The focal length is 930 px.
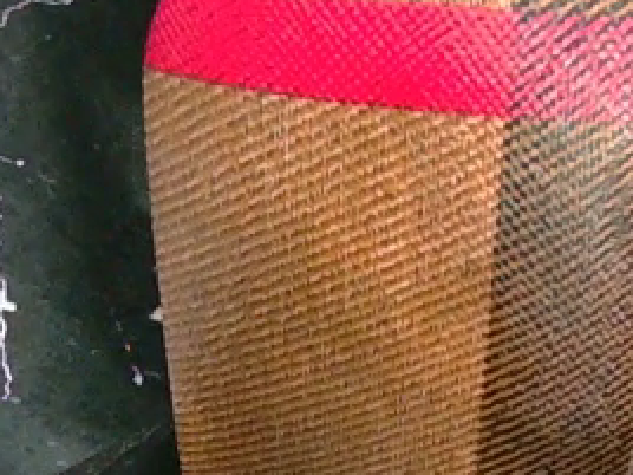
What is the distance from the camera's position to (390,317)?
10.1 cm

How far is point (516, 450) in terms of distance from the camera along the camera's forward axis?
0.344 feet

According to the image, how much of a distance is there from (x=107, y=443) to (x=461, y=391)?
7.7 cm

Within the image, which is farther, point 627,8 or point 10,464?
point 10,464

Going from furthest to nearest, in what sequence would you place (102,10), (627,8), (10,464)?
(10,464) → (102,10) → (627,8)

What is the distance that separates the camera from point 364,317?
0.335 feet

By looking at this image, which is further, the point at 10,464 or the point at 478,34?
the point at 10,464

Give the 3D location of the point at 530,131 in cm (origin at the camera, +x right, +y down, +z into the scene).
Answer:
(2.1, -1.0, 9.0)

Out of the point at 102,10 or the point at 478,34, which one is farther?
the point at 102,10

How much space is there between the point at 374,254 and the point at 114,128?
0.156 feet

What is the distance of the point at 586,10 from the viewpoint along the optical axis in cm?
8.7

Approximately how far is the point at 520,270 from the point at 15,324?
8.5cm

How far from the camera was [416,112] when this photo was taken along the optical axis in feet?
0.30

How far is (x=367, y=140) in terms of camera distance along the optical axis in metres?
0.09

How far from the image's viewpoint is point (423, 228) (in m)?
0.10

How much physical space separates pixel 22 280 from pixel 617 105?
0.302ft

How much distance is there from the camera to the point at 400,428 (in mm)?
107

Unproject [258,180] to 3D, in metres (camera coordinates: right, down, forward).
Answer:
(-0.006, -0.006, 0.100)

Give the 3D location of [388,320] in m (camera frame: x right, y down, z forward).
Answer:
(0.008, 0.009, 0.101)

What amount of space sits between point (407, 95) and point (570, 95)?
0.052 ft

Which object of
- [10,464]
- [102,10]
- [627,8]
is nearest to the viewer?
[627,8]

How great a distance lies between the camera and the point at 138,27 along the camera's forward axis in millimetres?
123
